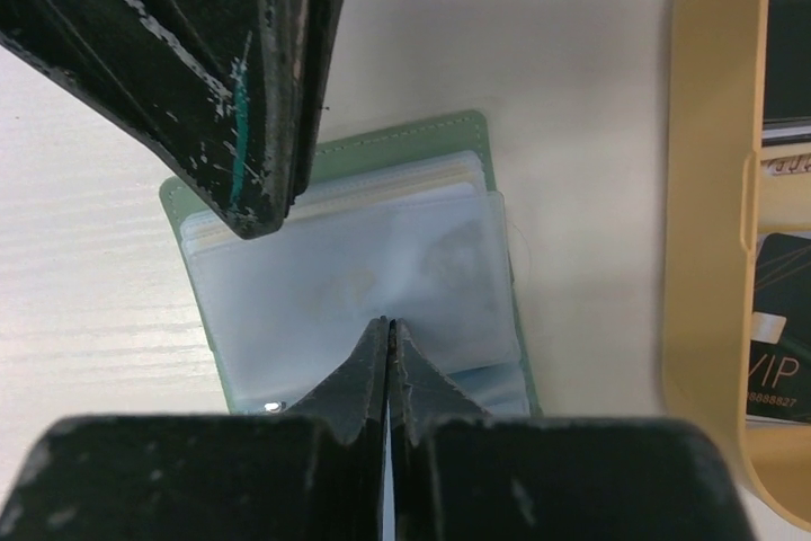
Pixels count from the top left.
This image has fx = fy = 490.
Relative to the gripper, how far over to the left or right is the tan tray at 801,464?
0.139 m right
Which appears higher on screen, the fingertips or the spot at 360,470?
the fingertips
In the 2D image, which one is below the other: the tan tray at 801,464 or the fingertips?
the tan tray at 801,464
